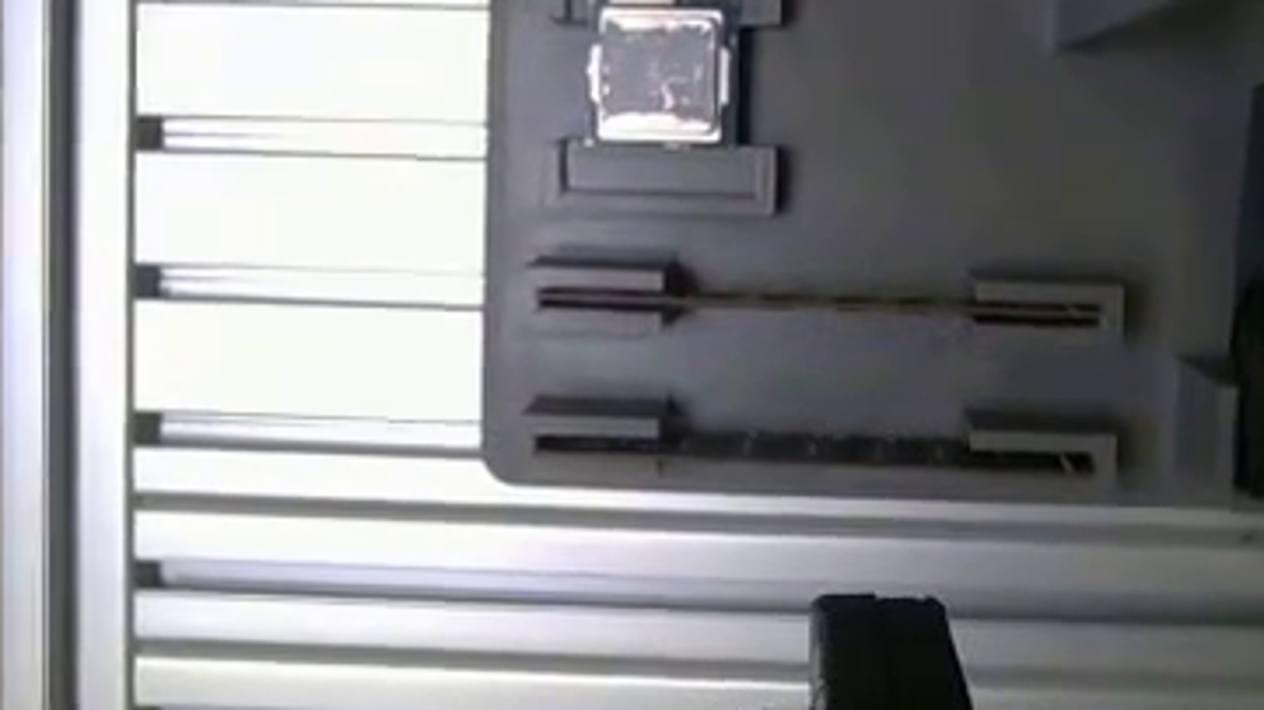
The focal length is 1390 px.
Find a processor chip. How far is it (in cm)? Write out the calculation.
Pixel: (660, 68)
Opposite edges: (589, 75), (730, 75)
Size in pixels = 730 - 589 = 141 px
Physical size: about 3.4 cm
Distance = focal length * physical size / size in pixels = 1390 * 3.4 / 141 = 33.5 cm
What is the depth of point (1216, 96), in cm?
34.7
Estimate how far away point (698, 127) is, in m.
0.34
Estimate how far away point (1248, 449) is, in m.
0.31
